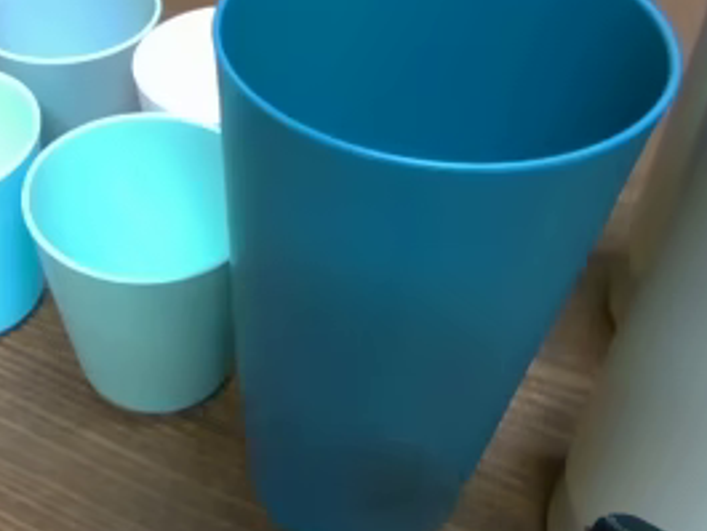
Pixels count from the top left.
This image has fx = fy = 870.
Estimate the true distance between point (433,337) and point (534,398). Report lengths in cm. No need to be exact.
15 centimeters

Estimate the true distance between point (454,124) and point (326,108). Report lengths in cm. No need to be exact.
3 centimeters

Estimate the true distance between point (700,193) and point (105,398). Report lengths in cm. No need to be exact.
20 centimeters

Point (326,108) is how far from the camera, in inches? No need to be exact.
9 inches

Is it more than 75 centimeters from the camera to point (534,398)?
no

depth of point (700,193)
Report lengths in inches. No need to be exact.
7 inches

